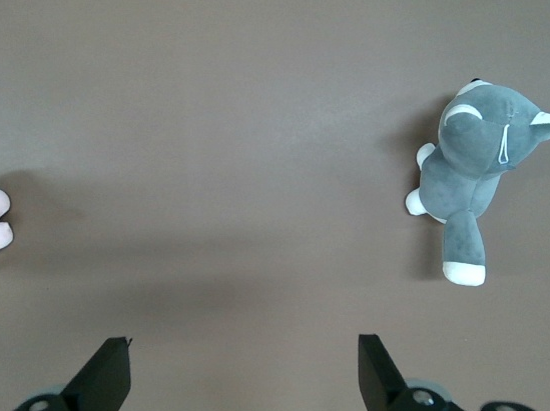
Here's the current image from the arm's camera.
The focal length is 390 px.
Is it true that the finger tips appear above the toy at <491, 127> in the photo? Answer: no
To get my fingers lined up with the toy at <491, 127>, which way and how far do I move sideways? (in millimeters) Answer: right 275 mm
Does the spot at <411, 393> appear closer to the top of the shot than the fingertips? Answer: no
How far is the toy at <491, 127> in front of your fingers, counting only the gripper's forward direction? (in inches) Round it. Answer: approx. 12 in
